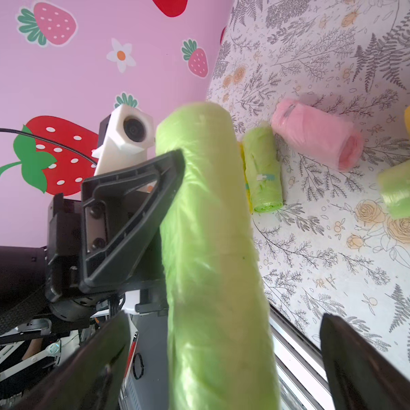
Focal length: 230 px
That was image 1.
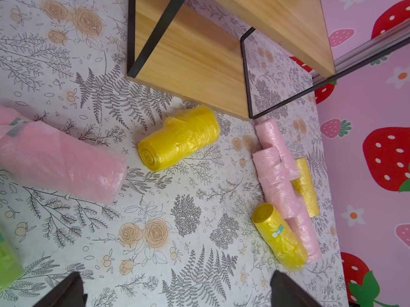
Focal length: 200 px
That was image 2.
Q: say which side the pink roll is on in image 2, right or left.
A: left
